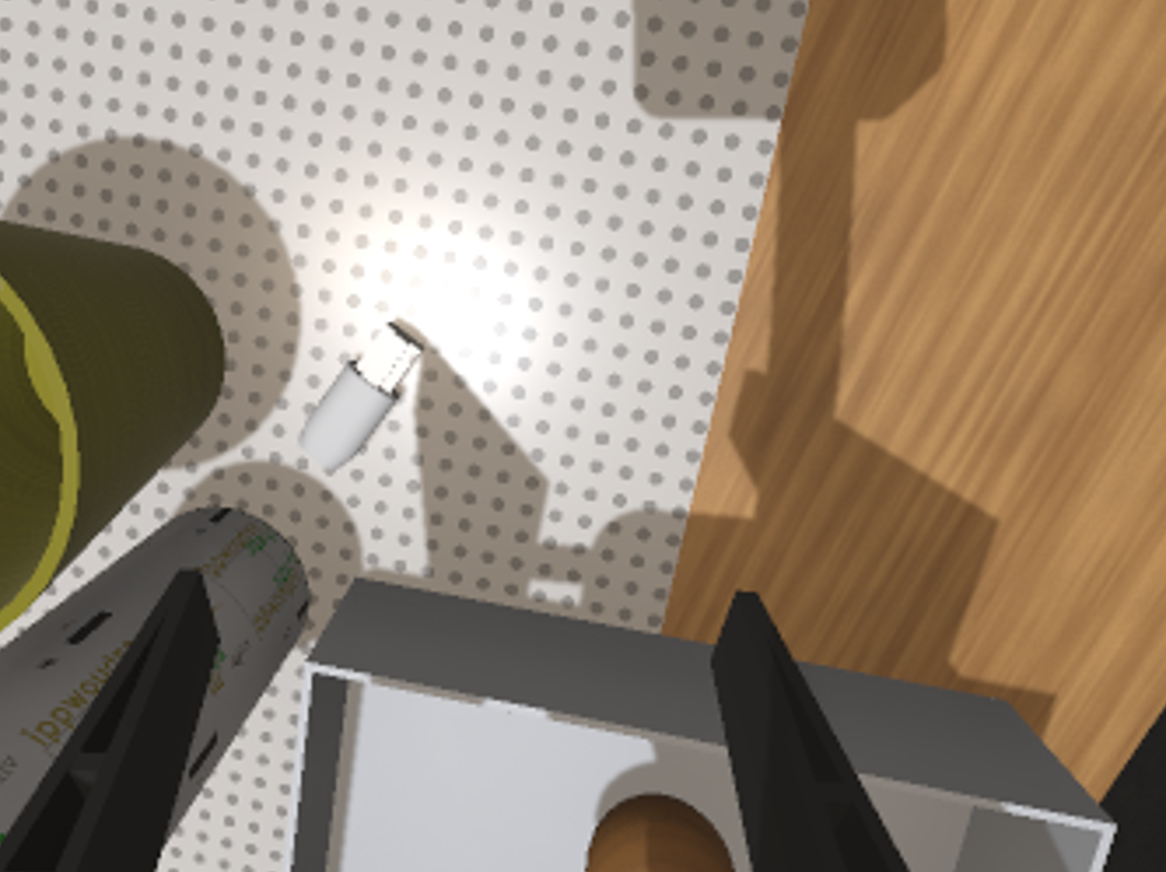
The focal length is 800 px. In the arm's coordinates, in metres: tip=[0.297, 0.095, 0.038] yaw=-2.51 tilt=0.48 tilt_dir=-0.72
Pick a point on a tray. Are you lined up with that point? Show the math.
Tray: at (523, 800)
Going straight down, the gripper lands at: (515, 433)
Gap right in the picture ≈ 0.008 m
Gap up in the picture ≈ -0.113 m
Picture right, in the arm's axes = (cos(yaw), sin(yaw)) = (cos(-2.51), sin(-2.51)) = (-0.807, -0.590)
Picture up, in the arm's axes = (-sin(yaw), cos(yaw)) = (0.590, -0.807)
Move = gap right · picture right + gap up · picture up = 0.008 · (-0.807, -0.590) + (-0.113) · (0.590, -0.807) = (-0.073, 0.086) m
New position = tip + move = (0.297, 0.095) + (-0.073, 0.086) = (0.224, 0.181) m
Distance to move = √((-0.073)² + 0.086²) = 0.113 m
Lined up (within 0.02 m)? 0.113 ≥ 0.02, so no
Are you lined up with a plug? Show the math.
Plug: at (358, 397)
Going straight down, the gripper lands at: (515, 433)
Gap right in the picture ≈ -0.042 m
Gap up in the picture ≈ 0.010 m
Picture right, in the arm's axes = (cos(yaw), sin(yaw)) = (cos(-2.51), sin(-2.51)) = (-0.807, -0.590)
Picture up, in the arm's axes = (-sin(yaw), cos(yaw)) = (0.590, -0.807)
Move = gap right · picture right + gap up · picture up = -0.042 · (-0.807, -0.590) + 0.010 · (0.590, -0.807) = (0.040, 0.017) m
New position = tip + move = (0.297, 0.095) + (0.040, 0.017) = (0.337, 0.112) m
Distance to move = √(0.040² + 0.017²) = 0.043 m
Lined up (within 0.02 m)? 0.043 ≥ 0.02, so no
